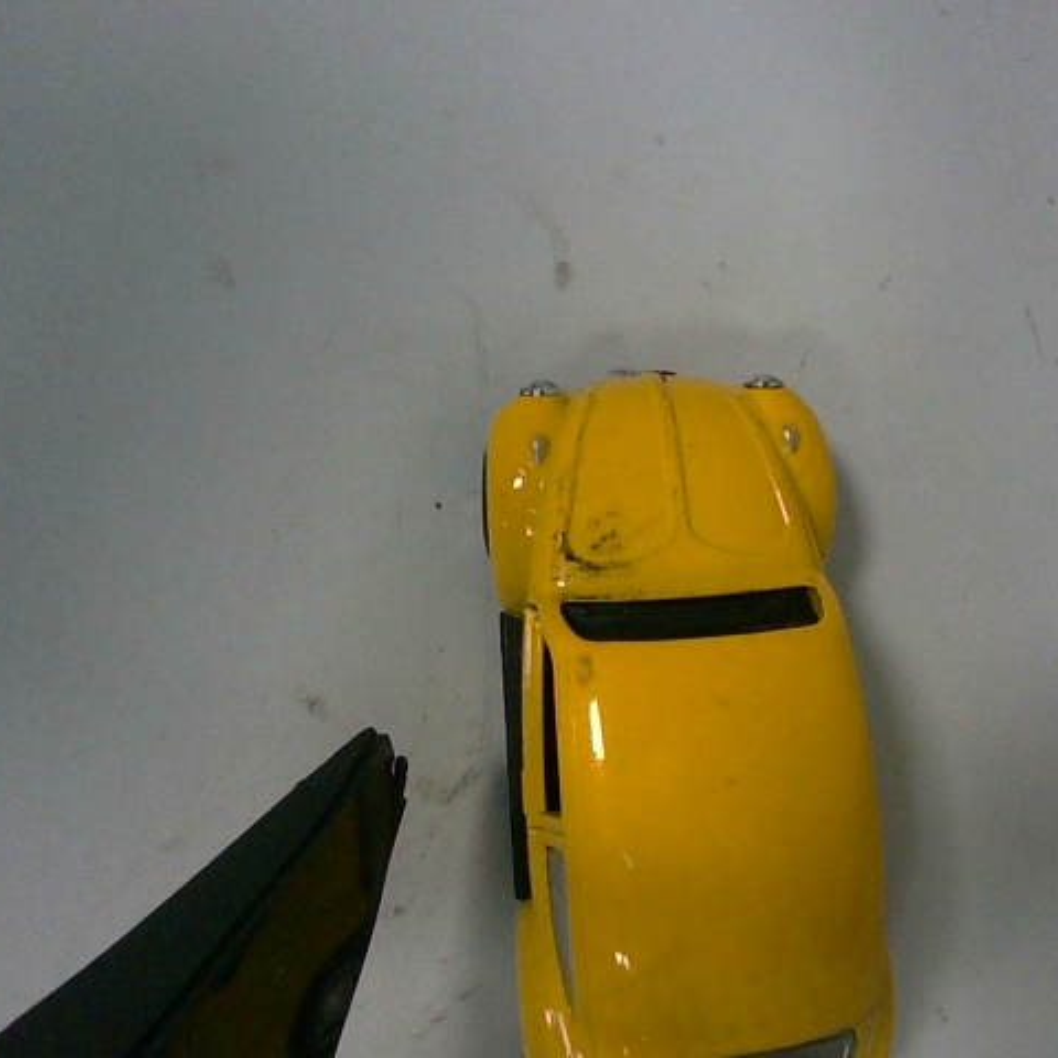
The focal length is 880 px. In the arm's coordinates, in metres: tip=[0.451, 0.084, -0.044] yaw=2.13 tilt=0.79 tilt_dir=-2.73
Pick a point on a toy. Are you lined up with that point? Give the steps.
Toy: pixel (686, 728)
Going straight down, the gripper lands at: (710, 736)
Gap right in the image ≈ -0.004 m
Gap up in the image ≈ 0.000 m
Image right, in the arm's axes = (cos(yaw), sin(yaw)) = (cos(2.13), sin(2.13)) = (-0.531, 0.848)
Image up, in the arm's axes = (-sin(yaw), cos(yaw)) = (-0.848, -0.531)
Move = gap right × image right + gap up × image up = -0.004 × (-0.531, 0.848) + 0.000 × (-0.848, -0.531) = (0.002, -0.003) m
Goal = tip + move = (0.451, 0.084) + (0.002, -0.003) = (0.453, 0.081) m
Distance to move = √(0.002² + (-0.003)²) = 0.004 m
Lined up (within 0.02 m)? 0.004 < 0.02, so yes
